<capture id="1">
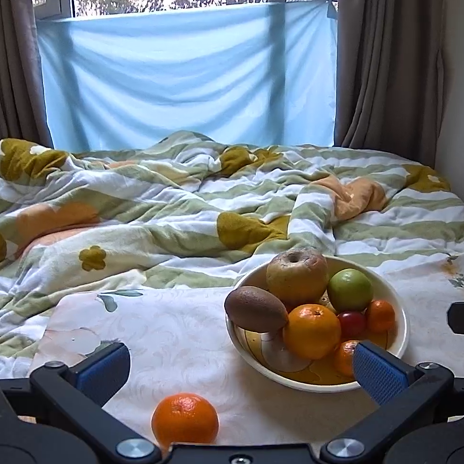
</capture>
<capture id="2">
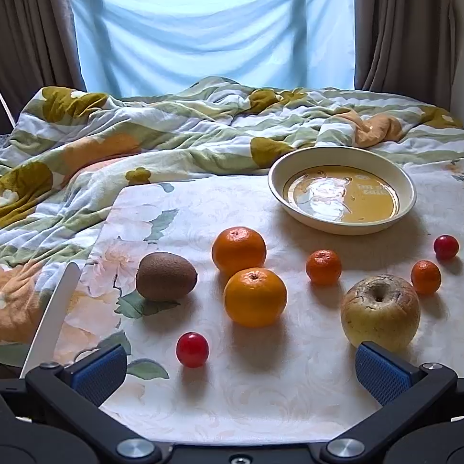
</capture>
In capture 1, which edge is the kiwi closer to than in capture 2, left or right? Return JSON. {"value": "right"}
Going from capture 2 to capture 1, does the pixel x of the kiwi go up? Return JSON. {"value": "yes"}
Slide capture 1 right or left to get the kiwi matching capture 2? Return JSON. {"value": "left"}
